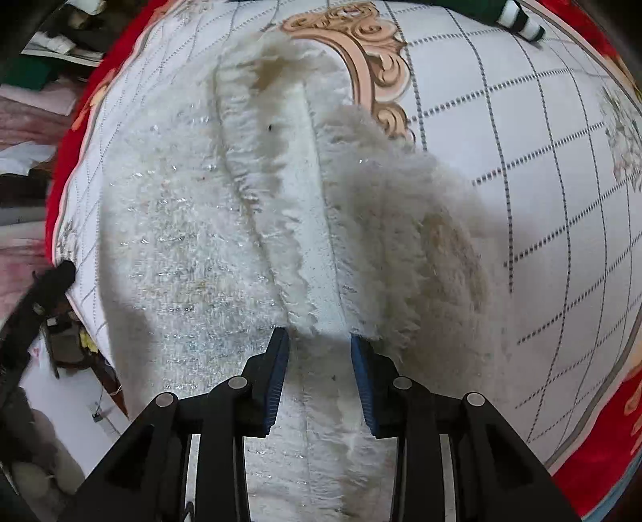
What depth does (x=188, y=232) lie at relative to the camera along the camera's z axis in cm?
10.6

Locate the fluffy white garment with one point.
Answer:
(281, 225)

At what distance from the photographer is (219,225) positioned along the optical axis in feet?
0.349

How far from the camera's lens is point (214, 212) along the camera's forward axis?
4.20 inches
